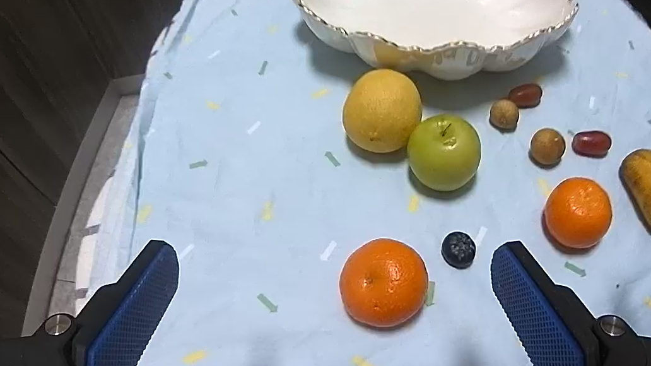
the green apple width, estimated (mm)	45
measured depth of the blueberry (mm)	211
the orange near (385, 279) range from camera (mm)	180
